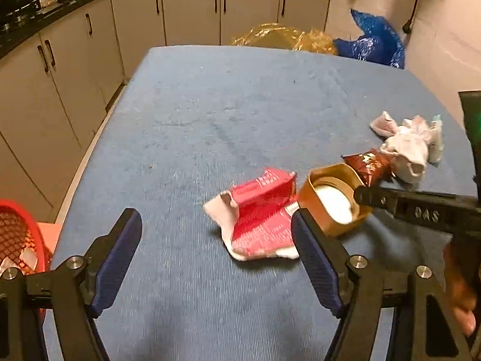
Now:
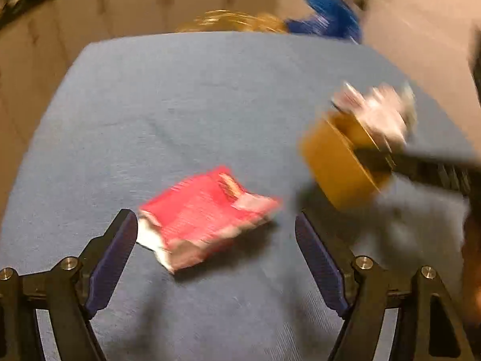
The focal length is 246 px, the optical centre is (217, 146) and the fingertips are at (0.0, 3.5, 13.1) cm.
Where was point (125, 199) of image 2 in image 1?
[188, 190]
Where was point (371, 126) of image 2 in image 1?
[398, 152]
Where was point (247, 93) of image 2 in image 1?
[296, 108]
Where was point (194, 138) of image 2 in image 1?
[249, 143]
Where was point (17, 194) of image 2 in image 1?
[89, 176]
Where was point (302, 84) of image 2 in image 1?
[345, 105]
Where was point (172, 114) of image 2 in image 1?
[230, 120]
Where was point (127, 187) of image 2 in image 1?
[190, 179]
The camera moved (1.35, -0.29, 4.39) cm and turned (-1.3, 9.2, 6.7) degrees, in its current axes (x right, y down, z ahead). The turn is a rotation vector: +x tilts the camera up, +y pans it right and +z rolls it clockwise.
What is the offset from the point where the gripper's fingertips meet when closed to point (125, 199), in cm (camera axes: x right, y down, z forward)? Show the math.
In image 1: (188, 190)
Lens distortion: too large to triangulate
Depth ≈ 18.6 cm
Right of the camera ≈ -7.4 cm
Down from the camera ≈ 4.3 cm
Offset = (right, down, depth) - fingertips = (-7.4, 4.3, 18.6) - (0.0, 3.5, 13.1) = (-7.4, 0.8, 5.5) cm
Between the fingers? no
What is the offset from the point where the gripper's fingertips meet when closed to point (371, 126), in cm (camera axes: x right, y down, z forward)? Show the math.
In image 1: (398, 152)
Lens distortion: too large to triangulate
Depth ≈ 21.3 cm
Right of the camera ≈ 15.6 cm
Down from the camera ≈ -2.0 cm
Offset = (right, down, depth) - fingertips = (15.6, -2.0, 21.3) - (0.0, 3.5, 13.1) = (15.6, -5.5, 8.2) cm
Between the fingers? no
